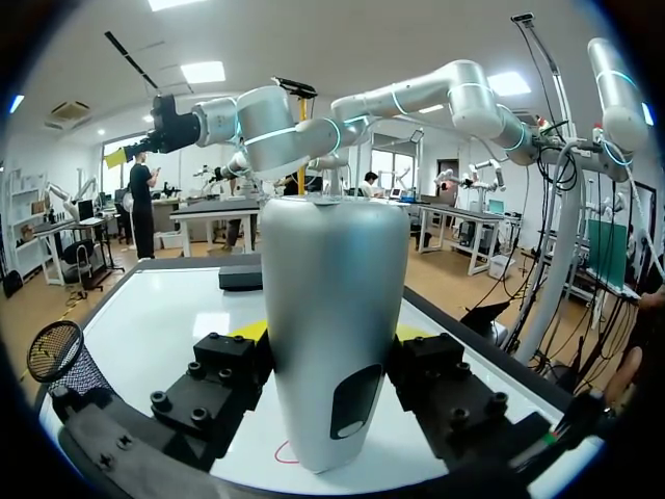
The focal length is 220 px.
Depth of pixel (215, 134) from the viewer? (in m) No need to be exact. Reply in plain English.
About 0.3 metres.

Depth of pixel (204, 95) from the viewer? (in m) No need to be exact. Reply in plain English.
About 2.6 metres.

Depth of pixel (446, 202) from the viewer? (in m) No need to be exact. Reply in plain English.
About 5.3 metres.

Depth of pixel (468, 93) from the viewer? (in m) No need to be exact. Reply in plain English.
About 0.3 metres.

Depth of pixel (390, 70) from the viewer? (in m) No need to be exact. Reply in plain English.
About 2.3 metres.

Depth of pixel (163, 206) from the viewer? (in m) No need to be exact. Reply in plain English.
About 3.0 metres.

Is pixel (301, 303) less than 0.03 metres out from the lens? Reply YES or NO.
NO

